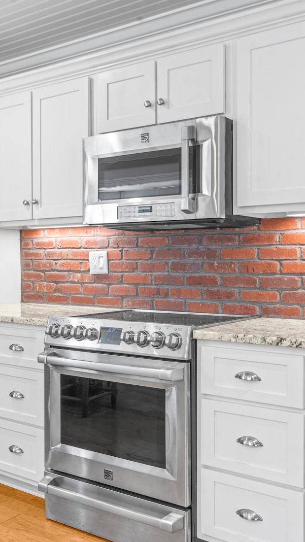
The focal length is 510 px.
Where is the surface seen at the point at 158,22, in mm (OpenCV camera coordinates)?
(33, -1386, 2826)

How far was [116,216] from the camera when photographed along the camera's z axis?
2477 millimetres

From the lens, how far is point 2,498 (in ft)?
8.46

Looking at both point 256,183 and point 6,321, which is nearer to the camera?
point 256,183

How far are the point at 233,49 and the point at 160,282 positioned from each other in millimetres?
1231

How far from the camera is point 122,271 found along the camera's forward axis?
2.97 m

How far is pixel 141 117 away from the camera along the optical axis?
2.46 meters

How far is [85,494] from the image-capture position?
226 centimetres

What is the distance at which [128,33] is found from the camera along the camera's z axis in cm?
293

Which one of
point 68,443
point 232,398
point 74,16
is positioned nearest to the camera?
point 232,398

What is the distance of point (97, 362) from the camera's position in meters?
2.20

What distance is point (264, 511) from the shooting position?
1849mm

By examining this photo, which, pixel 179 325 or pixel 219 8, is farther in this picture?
pixel 219 8

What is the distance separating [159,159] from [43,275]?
1.35 meters

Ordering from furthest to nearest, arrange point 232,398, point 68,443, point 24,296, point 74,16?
point 24,296, point 74,16, point 68,443, point 232,398

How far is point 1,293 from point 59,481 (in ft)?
4.60

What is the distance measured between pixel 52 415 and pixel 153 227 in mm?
1082

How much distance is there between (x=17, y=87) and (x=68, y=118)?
1.53 ft

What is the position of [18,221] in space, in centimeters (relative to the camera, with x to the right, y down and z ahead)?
(-80, -29, 304)

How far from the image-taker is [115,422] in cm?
217

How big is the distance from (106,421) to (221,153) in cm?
127

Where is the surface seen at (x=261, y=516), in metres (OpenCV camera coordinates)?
(0.40, 0.90, 1.86)

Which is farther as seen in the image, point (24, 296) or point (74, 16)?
point (24, 296)
